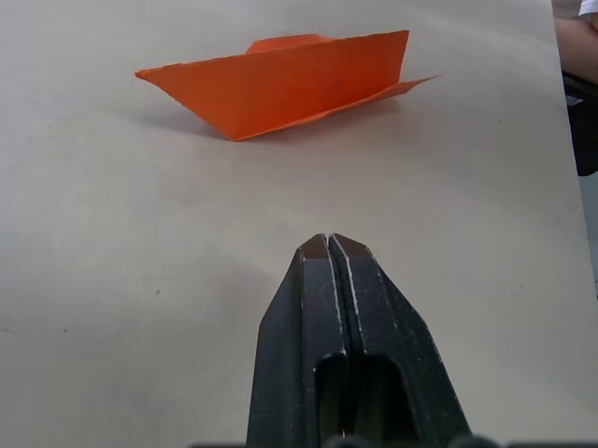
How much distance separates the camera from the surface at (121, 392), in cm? Maybe 11.5 cm.
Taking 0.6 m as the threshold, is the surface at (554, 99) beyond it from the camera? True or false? False
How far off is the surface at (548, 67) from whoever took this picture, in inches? I'd say 12.4 in.
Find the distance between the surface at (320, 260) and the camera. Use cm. The depth is 7.4 cm.
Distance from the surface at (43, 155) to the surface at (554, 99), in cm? ~34.4 cm
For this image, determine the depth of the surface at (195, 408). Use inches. Around 4.5 in.
